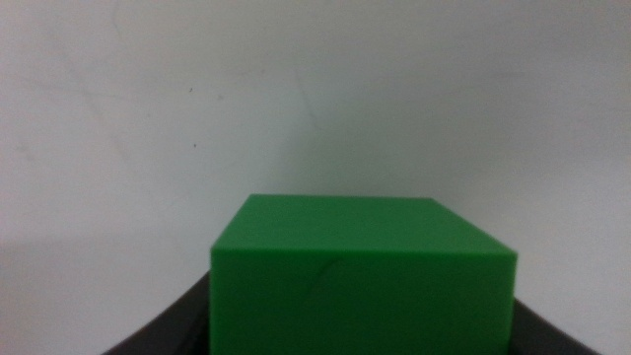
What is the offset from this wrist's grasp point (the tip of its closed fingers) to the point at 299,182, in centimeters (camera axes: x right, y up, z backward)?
(-1.0, 3.1, -0.9)

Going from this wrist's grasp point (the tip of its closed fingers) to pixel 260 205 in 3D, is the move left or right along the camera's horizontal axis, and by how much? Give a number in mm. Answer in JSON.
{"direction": "left", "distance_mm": 19}

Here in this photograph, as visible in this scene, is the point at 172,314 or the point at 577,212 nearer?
the point at 172,314

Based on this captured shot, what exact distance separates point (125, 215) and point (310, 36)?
0.235 feet

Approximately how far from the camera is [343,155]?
0.128 meters

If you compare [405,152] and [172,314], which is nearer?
[172,314]

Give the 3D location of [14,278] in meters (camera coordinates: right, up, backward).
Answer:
(-0.083, -0.028, -0.126)

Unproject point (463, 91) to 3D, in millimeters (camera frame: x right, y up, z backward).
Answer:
(44, 25, -128)

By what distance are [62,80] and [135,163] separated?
0.095 ft

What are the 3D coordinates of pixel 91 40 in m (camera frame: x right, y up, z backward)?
(-0.059, 0.037, -0.120)

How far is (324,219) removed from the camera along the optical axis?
3.70 inches

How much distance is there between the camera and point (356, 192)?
0.423 feet

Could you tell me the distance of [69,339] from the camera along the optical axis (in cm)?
12.8

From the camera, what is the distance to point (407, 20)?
0.125m

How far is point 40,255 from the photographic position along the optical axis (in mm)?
125

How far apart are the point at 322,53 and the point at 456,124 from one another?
4.4 centimetres

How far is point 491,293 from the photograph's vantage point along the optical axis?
2.97 inches

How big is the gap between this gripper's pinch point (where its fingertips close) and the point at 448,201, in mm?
44

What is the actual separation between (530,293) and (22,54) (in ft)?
0.524

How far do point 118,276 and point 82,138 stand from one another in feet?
0.131

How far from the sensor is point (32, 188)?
0.123 m

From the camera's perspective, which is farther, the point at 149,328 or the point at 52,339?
the point at 52,339

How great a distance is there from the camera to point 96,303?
0.128 m
